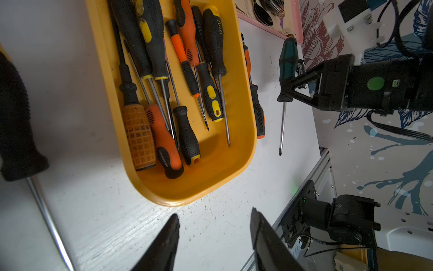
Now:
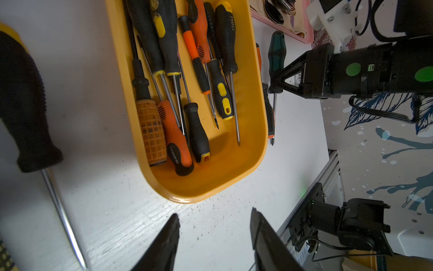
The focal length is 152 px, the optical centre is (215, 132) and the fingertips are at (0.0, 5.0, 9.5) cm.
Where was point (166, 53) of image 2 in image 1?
[153, 58]
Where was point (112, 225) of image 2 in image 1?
[101, 230]
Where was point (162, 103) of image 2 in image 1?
[151, 108]
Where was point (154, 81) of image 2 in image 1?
[142, 85]
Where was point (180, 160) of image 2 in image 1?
[169, 164]
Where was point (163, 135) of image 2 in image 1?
[152, 139]
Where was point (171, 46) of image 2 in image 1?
[158, 51]
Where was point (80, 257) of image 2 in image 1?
[69, 263]
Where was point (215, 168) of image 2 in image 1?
[206, 170]
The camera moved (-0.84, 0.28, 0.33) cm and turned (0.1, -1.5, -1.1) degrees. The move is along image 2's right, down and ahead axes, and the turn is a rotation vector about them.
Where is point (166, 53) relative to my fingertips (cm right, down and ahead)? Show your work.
In image 1: (153, 58)
Lens distortion: small
With the camera's turn undone = (153, 58) rotated by (-0.1, 1.5, 1.1) degrees = (159, 58)
Parallax in x = 159 - 166 = -7 px, too small to triangulate
Depth ≈ 16.0 cm
Right of the camera ≈ -5.2 cm
Down from the camera ≈ -7.8 cm
From the fingertips = (right, down, depth) - fingertips = (-5.2, -7.8, 16.0) - (0.0, 5.0, 9.5) = (-5.2, -12.8, 6.5) cm
Would closing now pinch that exact spot? no
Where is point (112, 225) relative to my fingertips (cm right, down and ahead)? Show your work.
In image 1: (101, 230)
Lens distortion: small
With the camera's turn undone = (101, 230) rotated by (-0.1, 1.5, 1.1) degrees = (105, 226)
Parallax in x = 105 - 112 = -7 px, too small to triangulate
Depth ≈ 14.8 cm
Right of the camera ≈ -10.1 cm
Down from the camera ≈ 8.5 cm
From the fingertips = (right, down, depth) - fingertips = (-10.1, 8.5, 14.8) - (0.0, 5.0, 9.5) = (-10.1, 3.5, 5.3) cm
Would closing now pinch that exact spot? no
